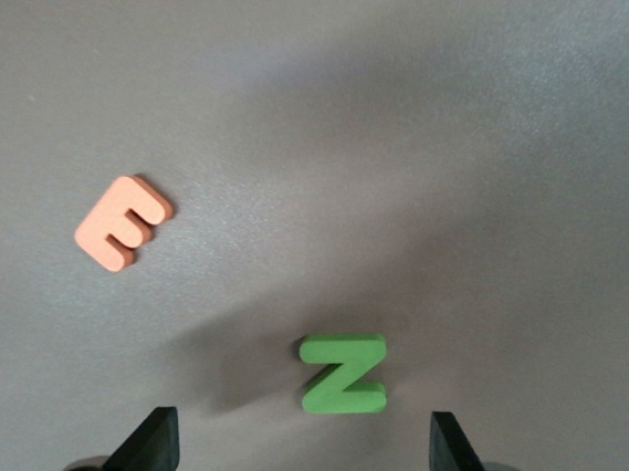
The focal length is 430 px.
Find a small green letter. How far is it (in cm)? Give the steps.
Pixel: (336, 391)
Opposite edges: (342, 334), (343, 412)
Size in the image = sqrt((343 - 342)**2 + (412 - 334)**2) = 78 px
Actual size ~ 3.1 cm
Distance from the camera = focal length * actual size / size in the image = 430 * 3.1 / 78 = 17.1 cm
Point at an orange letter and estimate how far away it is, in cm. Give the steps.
Pixel: (113, 229)
Opposite edges: (93, 256), (152, 188)
Size in the image = sqrt((152 - 93)**2 + (256 - 188)**2) = 90 px
Actual size ~ 3.3 cm
Distance from the camera = focal length * actual size / size in the image = 430 * 3.3 / 90 = 15.8 cm
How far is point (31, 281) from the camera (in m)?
0.16
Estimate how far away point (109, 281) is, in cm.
16.1
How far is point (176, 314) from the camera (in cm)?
16.3
